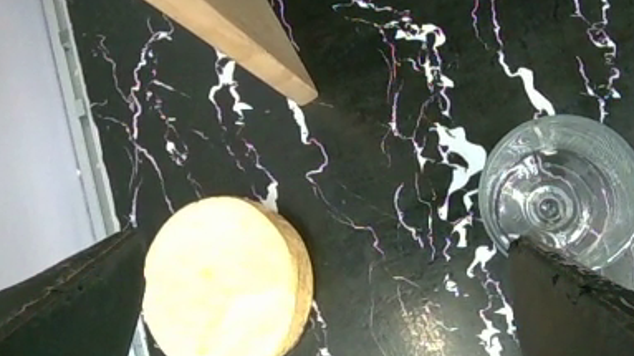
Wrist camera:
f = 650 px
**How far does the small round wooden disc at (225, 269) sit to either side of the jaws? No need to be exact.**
Left 6 cm

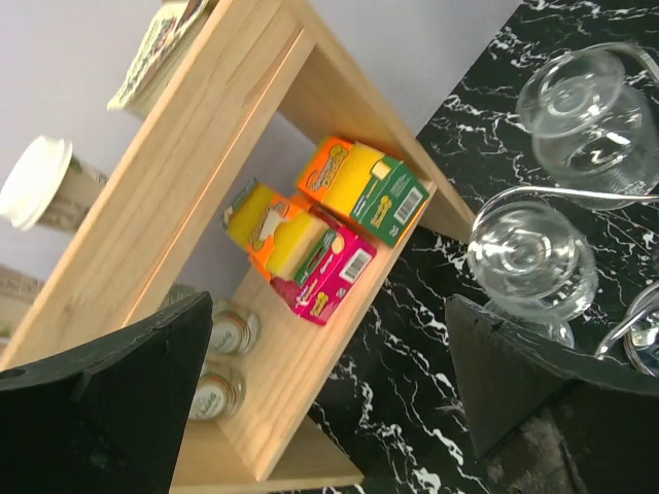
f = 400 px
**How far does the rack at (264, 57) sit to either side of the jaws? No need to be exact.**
Left 4 cm

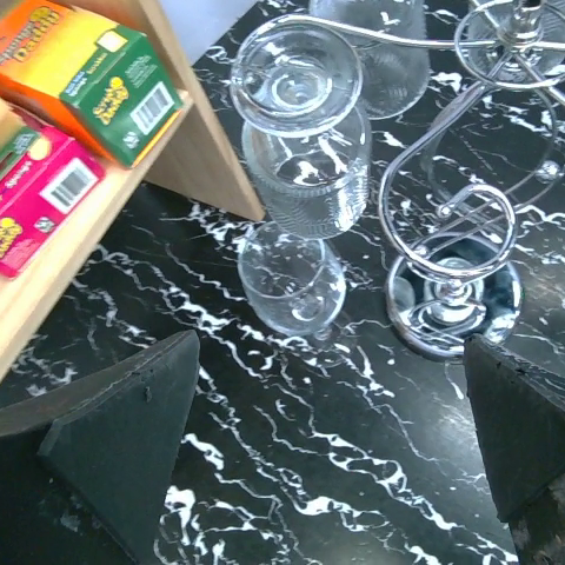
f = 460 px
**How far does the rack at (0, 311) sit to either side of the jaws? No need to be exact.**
Left 23 cm

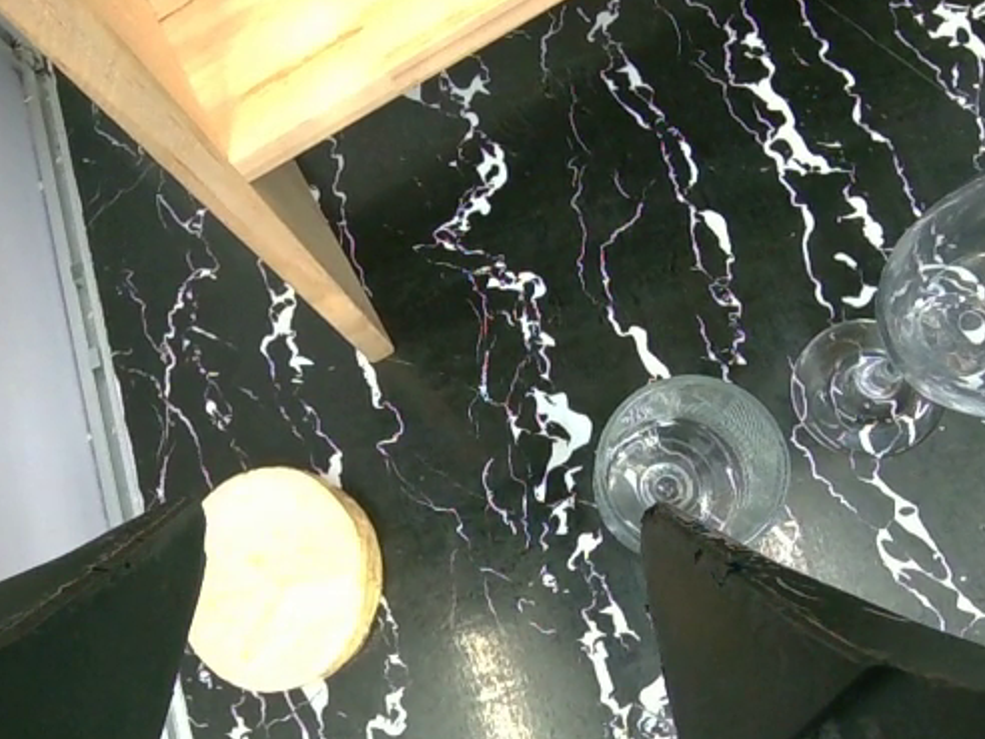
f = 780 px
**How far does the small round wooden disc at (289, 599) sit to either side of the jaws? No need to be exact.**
Left 7 cm

